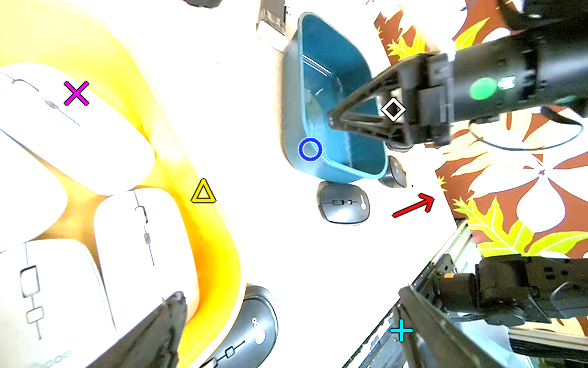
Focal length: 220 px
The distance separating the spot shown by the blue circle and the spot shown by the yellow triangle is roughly 13.1 cm.
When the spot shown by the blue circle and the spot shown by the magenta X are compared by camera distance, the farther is the spot shown by the blue circle.
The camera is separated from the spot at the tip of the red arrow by 54.4 cm.
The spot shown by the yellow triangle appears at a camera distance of 16.7 cm.
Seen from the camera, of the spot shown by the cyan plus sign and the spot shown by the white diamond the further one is the spot shown by the white diamond.
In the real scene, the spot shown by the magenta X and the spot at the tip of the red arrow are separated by 64.4 cm, point to point.
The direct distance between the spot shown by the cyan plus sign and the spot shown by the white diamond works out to 16.3 cm.
